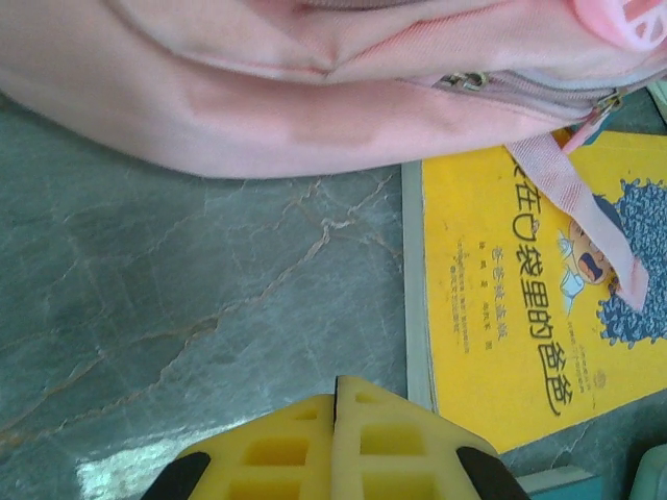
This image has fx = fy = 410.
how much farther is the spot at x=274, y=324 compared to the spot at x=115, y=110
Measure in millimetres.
38 millimeters
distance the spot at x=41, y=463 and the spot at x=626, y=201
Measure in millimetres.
279 millimeters
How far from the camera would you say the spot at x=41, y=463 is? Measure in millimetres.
125 millimeters
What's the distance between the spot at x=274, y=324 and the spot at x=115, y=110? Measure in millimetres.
87 millimeters
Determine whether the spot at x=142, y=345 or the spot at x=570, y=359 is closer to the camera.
the spot at x=142, y=345
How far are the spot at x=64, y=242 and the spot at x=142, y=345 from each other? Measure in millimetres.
41 millimeters
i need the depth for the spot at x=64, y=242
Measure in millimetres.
125 millimeters
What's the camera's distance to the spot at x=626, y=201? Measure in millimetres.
216 millimeters
